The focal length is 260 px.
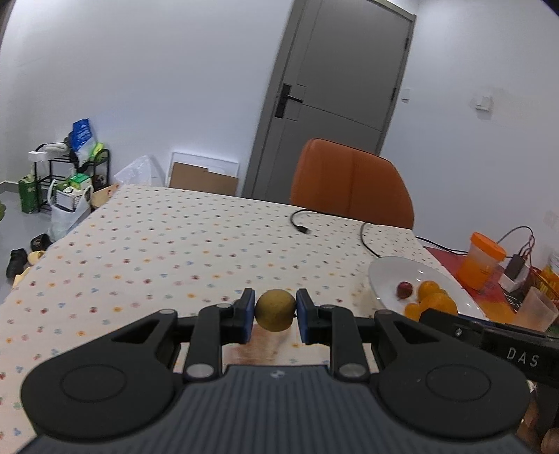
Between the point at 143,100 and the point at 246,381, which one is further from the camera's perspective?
the point at 143,100

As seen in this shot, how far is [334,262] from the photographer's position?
1.330 feet

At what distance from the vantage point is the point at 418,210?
130.0 cm

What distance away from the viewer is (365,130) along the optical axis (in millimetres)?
1671

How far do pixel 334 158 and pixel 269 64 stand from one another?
3.711 feet

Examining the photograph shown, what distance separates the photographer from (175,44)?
1254mm

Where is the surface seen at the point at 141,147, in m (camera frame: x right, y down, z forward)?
(-0.929, -0.589, 1.541)

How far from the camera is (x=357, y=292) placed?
34.1cm

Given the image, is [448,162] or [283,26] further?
[283,26]

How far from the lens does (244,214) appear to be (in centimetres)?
48.2

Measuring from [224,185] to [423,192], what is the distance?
1227 mm

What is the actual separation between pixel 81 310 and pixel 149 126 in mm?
1657

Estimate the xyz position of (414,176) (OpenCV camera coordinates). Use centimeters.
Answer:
(81.1, -33.9, 135.9)

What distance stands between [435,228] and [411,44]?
138.2 cm

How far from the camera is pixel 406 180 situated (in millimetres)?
1438

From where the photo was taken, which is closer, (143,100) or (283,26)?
(283,26)

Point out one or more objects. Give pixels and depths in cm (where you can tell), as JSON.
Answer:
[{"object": "charger", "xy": [515, 272]}, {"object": "black cable", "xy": [303, 229]}, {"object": "orange chair", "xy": [349, 182], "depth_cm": 76.8}, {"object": "small yellow-green fruit", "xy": [274, 309], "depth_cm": 12.6}, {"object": "dotted tablecloth", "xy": [174, 244], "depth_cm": 33.9}, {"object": "orange-lidded jar", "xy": [481, 260], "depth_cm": 43.8}]

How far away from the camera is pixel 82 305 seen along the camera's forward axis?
198 millimetres
